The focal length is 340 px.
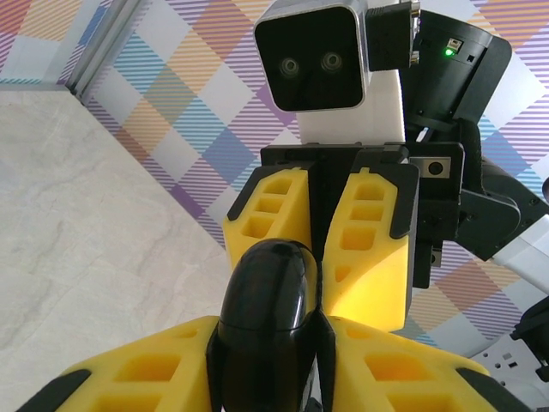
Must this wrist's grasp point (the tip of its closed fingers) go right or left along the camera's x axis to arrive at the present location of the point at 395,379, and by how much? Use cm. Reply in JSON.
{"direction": "right", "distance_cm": 2.6}

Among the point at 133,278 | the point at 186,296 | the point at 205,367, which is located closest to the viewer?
the point at 205,367

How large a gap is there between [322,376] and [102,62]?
0.79 m

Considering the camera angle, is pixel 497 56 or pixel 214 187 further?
pixel 214 187

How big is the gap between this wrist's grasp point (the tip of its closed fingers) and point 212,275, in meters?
0.54

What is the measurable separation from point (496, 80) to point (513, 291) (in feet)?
2.06

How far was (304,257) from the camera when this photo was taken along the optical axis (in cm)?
8.4

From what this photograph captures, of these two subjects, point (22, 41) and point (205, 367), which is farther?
point (22, 41)

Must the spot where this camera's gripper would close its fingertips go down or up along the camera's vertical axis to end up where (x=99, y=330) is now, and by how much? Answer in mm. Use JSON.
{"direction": "down", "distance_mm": 113}

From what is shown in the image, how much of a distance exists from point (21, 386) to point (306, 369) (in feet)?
1.19

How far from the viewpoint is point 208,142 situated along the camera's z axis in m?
0.71

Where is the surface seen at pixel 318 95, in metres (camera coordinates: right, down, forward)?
(0.021, -0.048, 0.146)

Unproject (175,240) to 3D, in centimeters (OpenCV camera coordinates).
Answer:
(-16.9, 6.0, 60.4)

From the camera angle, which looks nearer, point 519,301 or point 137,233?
point 137,233

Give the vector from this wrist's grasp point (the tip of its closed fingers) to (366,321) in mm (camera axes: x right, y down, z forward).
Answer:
(29, -1, 9)

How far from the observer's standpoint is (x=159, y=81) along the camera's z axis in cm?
69.6

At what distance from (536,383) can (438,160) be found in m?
0.36

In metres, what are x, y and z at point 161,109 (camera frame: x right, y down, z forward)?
(-0.229, -0.208, 0.714)

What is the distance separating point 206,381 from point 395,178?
0.320ft

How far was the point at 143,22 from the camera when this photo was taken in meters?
0.66

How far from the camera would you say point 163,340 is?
0.246ft

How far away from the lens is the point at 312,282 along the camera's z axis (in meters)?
0.08

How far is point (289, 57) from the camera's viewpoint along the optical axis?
139 mm

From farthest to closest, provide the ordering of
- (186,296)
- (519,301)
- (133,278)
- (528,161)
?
(519,301) → (528,161) → (186,296) → (133,278)

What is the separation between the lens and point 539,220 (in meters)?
0.23

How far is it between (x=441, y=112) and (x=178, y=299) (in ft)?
1.47

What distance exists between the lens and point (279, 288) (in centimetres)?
7.4
